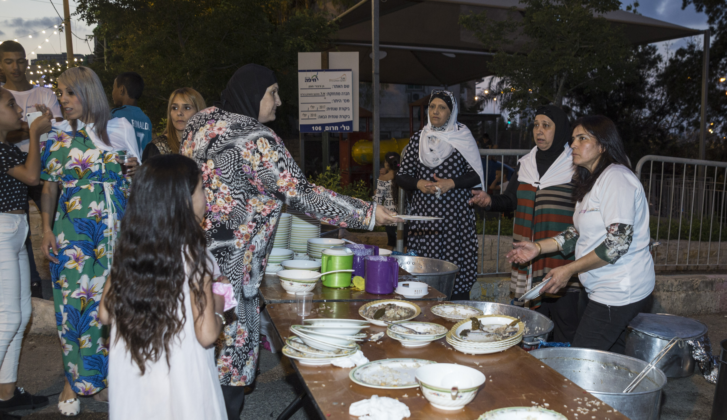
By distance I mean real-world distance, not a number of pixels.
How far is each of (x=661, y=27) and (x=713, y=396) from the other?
7779mm

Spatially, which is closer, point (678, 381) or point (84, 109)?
point (84, 109)

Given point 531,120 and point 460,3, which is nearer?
point 460,3

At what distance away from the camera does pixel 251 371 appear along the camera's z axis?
2.52m

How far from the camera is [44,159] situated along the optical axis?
2887 millimetres

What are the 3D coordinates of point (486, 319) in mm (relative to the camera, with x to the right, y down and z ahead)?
(515, 459, 2115)

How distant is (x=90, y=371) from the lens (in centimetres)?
303

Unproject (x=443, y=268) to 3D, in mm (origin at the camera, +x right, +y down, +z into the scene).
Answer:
(520, 379, 3305)

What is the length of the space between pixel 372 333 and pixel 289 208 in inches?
85.5

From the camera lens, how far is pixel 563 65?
9.14 meters

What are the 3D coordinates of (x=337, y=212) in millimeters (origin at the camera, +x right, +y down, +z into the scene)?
(-128, 12, 2486)

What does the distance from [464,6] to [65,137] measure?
8316 mm

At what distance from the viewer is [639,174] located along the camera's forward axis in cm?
480

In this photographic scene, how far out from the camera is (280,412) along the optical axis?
10.7ft

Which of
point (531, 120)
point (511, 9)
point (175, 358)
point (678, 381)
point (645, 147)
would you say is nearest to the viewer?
point (175, 358)

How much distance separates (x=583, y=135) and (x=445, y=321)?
51.7 inches

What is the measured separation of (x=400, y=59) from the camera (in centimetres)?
1289

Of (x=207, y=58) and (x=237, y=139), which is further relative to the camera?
(x=207, y=58)

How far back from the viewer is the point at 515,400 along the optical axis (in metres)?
1.52

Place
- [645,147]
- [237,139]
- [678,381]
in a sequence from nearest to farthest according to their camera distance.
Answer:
[237,139], [678,381], [645,147]

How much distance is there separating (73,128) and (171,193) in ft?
5.57

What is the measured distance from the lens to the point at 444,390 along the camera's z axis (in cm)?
141

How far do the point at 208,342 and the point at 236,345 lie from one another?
78 centimetres
